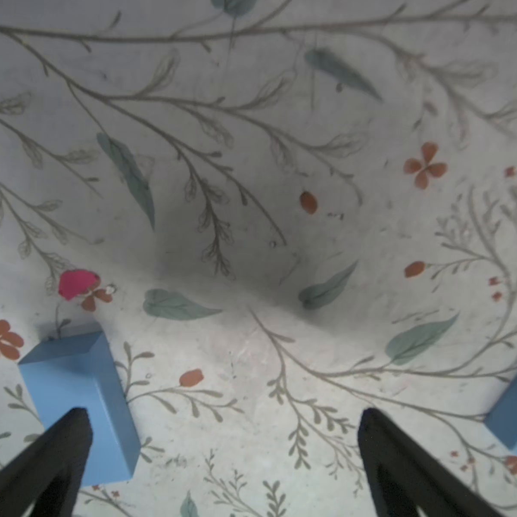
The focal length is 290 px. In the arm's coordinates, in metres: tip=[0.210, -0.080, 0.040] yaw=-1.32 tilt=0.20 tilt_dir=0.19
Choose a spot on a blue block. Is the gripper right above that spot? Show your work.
Blue block: pixel (69, 374)
Going straight down, the gripper lands at: (222, 362)
Offset right in the image ≈ -0.058 m
Offset up in the image ≈ 0.006 m (as if seen from straight overhead; perspective puts the point's pixel below the landing spot)
Image right, in the arm's axes = (cos(yaw), sin(yaw)) = (cos(-1.32), sin(-1.32)) = (0.248, -0.969)
Image up, in the arm's axes = (-sin(yaw), cos(yaw)) = (0.969, 0.248)
Move = offset right · image right + offset up · image up = -0.058 · (0.248, -0.969) + 0.006 · (0.969, 0.248) = (-0.009, 0.058) m
Goal = tip + move = (0.210, -0.080) + (-0.009, 0.058) = (0.201, -0.022) m
Length of the move = √((-0.009)² + 0.058²) = 0.059 m
Lined up (within 0.02 m)? 0.059 ≥ 0.02, so no
